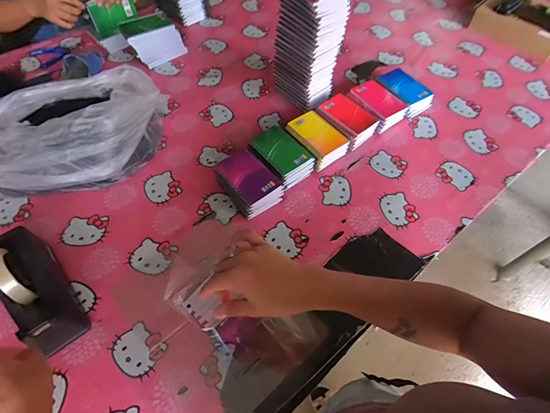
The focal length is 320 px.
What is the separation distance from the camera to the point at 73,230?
679 mm

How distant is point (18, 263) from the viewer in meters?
0.533

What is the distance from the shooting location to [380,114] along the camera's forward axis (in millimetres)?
819

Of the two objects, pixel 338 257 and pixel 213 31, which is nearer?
pixel 338 257

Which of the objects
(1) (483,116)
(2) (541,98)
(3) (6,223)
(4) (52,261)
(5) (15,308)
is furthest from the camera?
(2) (541,98)

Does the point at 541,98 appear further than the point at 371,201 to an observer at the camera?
Yes

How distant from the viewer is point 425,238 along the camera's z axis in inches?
26.74

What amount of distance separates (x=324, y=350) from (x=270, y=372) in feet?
0.325

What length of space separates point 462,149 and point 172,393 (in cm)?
83.1

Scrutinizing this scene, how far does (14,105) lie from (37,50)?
1.287ft

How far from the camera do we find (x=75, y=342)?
1.830 ft

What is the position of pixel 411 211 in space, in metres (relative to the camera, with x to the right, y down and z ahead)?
(0.301, 0.011, 0.712)

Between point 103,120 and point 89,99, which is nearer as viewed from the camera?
point 103,120

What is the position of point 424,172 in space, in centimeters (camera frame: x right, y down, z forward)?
(35.7, -8.1, 77.3)

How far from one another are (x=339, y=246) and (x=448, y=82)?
2.335 feet

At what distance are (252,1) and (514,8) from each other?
0.882m

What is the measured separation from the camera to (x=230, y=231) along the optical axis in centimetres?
67.2

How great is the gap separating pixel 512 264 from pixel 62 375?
76.54 inches

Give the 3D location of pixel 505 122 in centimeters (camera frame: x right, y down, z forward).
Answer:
(63.5, -23.2, 88.6)

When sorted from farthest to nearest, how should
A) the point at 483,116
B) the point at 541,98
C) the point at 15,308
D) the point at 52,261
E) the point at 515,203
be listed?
the point at 515,203, the point at 541,98, the point at 483,116, the point at 52,261, the point at 15,308

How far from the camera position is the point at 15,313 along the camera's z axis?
0.511 metres

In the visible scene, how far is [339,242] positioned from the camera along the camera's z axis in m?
0.666

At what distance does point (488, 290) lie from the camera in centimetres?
167.1
